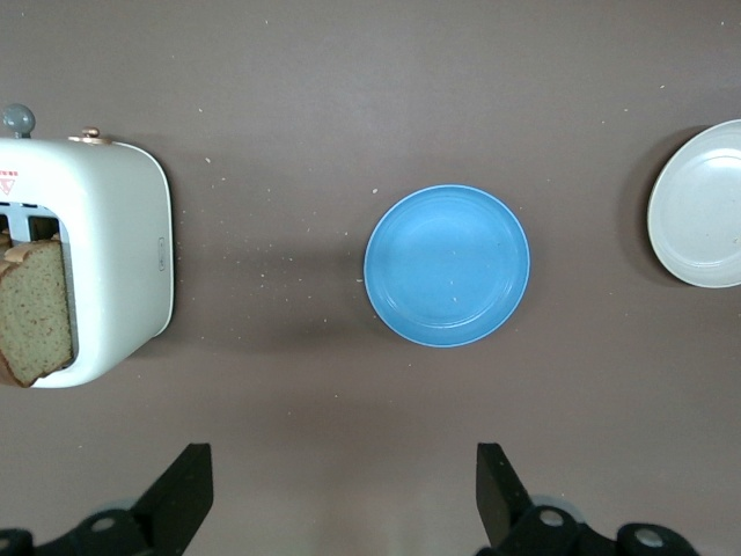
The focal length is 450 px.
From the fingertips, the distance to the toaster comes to 35 cm.
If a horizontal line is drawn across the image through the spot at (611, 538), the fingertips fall above it.
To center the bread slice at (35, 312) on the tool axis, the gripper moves 26 cm to the left and 2 cm up.
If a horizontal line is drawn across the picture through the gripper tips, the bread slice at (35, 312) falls above it.
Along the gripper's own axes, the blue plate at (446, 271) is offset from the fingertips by 10 cm to the right, 4 cm up and 40 cm forward.
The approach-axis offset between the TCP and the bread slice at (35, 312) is 19 cm.
